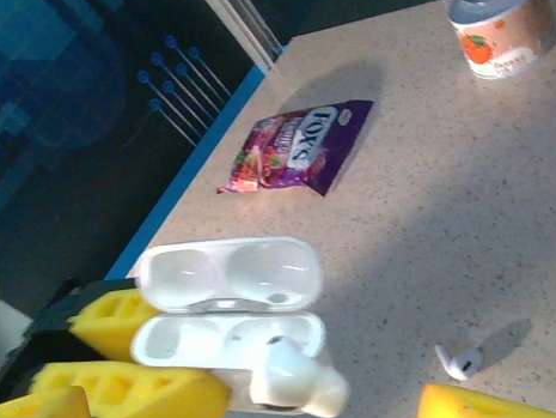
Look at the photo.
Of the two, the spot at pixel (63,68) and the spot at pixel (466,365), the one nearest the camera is the spot at pixel (466,365).
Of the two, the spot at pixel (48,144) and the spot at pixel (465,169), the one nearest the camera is the spot at pixel (465,169).
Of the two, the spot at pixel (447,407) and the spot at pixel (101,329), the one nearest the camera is the spot at pixel (447,407).
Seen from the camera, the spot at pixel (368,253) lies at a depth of 40.9 cm.
